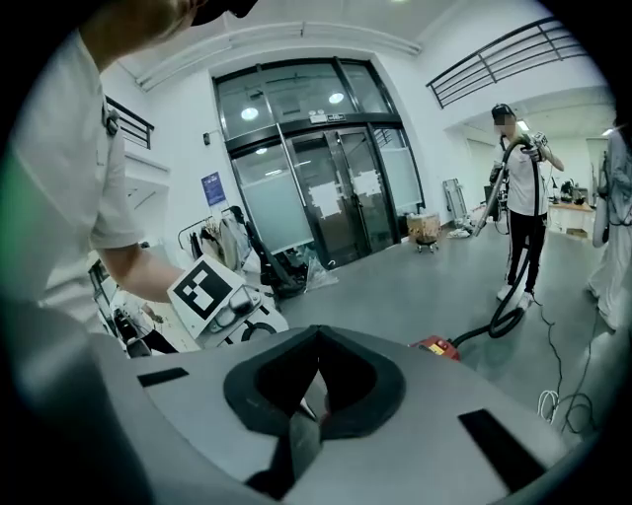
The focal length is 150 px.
Depth of the spot at pixel (418, 139) from the viewer (centimetres)? Answer in JSON.
Answer:
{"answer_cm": 235}
At what distance from the camera does the spot at pixel (343, 140) appear (centimetres)? Answer in JSON.
Answer:
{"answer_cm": 238}
Tell me if the spot at pixel (410, 136) is nearer to the camera than 500 cm. Answer in JSON.
Answer:
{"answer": true}
How far from the camera would you say the spot at pixel (324, 290) is (centimetres)? Answer in JSON.
Answer:
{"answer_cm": 224}
So how far away from us is the spot at pixel (337, 260) in this picture (centimetres)? Answer in JSON.
Answer:
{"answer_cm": 285}
depth from camera for the spot at pixel (373, 125)
Give it in centimetres. Answer in JSON.
Answer:
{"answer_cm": 243}
How far do you reckon the spot at pixel (418, 139) is from the spot at pixel (306, 213) (centimetres)? Answer in JSON.
Answer:
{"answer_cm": 288}
Report the depth value at the spot at pixel (306, 213). Give it in centimetres. Answer in JSON.
Answer:
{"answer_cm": 255}
